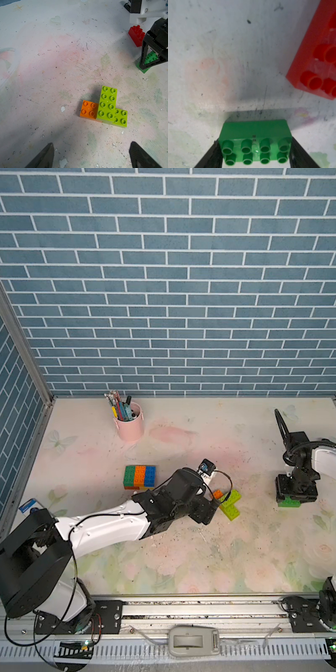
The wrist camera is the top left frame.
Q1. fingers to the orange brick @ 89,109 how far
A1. Looks like 3.7 in.

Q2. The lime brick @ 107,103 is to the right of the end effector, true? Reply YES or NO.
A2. YES

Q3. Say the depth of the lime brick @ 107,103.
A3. Approximately 7.0 in.

